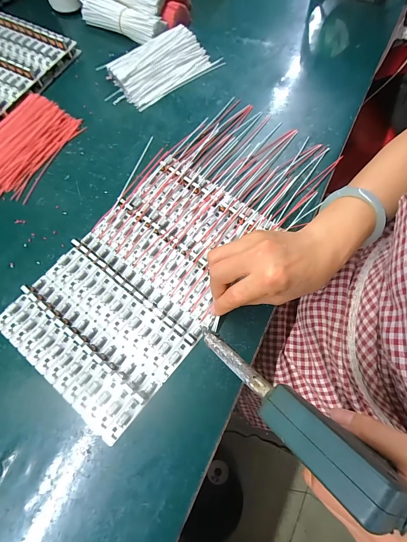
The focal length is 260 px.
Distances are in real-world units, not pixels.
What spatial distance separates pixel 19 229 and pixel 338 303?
409mm

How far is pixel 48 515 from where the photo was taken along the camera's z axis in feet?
0.774

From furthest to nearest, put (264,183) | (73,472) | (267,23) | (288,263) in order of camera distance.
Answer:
(267,23) > (264,183) > (73,472) > (288,263)

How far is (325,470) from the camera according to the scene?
0.131 metres

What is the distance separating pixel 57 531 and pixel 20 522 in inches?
1.47

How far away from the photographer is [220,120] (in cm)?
39.6

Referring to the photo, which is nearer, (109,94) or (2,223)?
(2,223)

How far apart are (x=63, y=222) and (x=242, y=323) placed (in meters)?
0.260

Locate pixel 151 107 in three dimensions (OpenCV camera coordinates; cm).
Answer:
(-7.5, -24.3, 41.8)

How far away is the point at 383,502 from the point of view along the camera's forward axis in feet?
0.370

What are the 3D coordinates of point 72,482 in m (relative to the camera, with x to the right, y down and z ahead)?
(-0.122, 0.200, 0.242)

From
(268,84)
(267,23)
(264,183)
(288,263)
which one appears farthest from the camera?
(267,23)

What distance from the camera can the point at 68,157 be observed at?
394mm

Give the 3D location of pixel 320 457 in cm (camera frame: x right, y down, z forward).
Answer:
(6.6, 10.4, 13.5)

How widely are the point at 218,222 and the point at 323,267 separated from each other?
0.143m

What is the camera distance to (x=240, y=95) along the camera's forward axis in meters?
0.414

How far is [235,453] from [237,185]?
29.94 inches

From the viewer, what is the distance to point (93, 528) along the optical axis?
22.9 centimetres

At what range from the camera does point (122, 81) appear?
423 mm

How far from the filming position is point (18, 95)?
0.415 m

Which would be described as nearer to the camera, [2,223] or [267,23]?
[2,223]

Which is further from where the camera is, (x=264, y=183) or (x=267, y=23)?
(x=267, y=23)

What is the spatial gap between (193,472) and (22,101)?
52.9 centimetres
